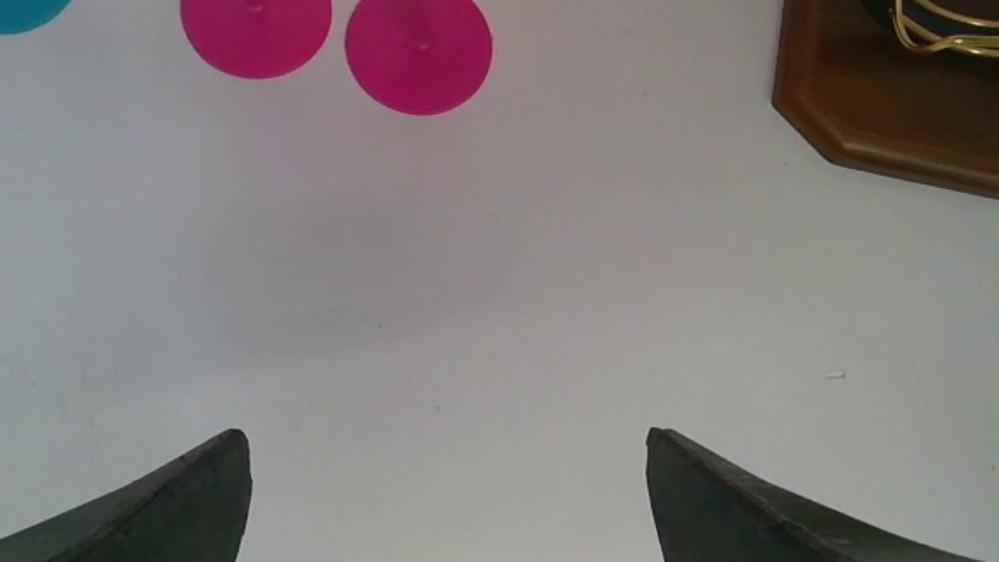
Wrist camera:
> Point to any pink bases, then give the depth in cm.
(420, 46), 34 cm
